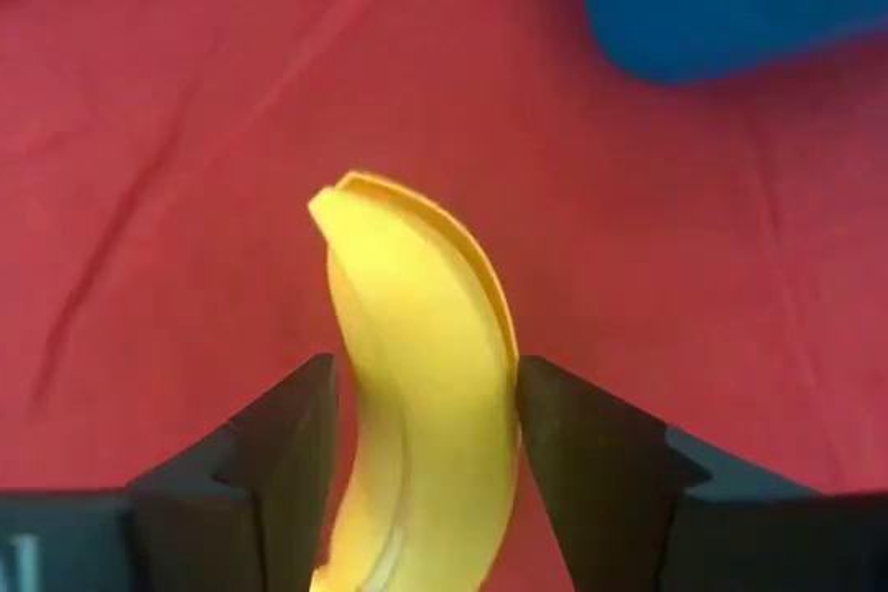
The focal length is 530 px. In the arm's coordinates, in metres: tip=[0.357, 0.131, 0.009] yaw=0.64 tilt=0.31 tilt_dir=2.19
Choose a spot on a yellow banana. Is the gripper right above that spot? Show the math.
Yellow banana: at (413, 413)
Going straight down, the gripper lands at: (439, 383)
Offset right in the image ~ -0.006 m
Offset up in the image ~ -0.006 m
Image right, in the arm's axes = (cos(yaw), sin(yaw)) = (cos(0.64), sin(0.64)) = (0.802, 0.597)
Image up, in the arm's axes = (-sin(yaw), cos(yaw)) = (-0.597, 0.802)
Move = offset right * image right + offset up * image up = -0.006 * (0.802, 0.597) + (-0.006) * (-0.597, 0.802) = (-0.001, -0.008) m
Target = tip + move = (0.357, 0.131) + (-0.001, -0.008) = (0.356, 0.123) m
Distance to move = sqrt((-0.001)**2 + (-0.008)**2) = 0.008 m
Lined up (within 0.02 m)? 0.008 < 0.02, so yes
